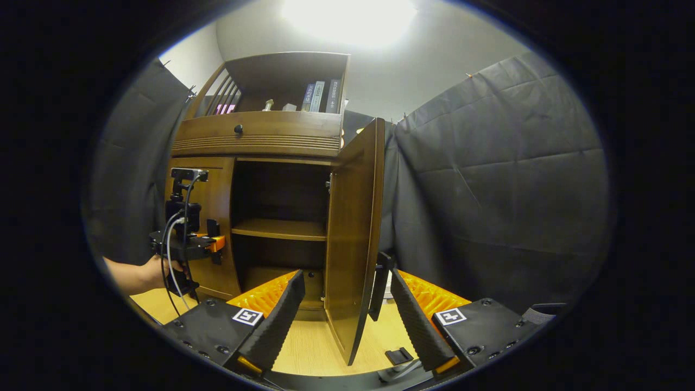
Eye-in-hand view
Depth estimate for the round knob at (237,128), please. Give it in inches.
14.7
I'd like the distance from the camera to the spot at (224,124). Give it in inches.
14.6
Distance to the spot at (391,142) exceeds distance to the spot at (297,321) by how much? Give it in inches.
40.9
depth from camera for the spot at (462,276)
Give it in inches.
26.9
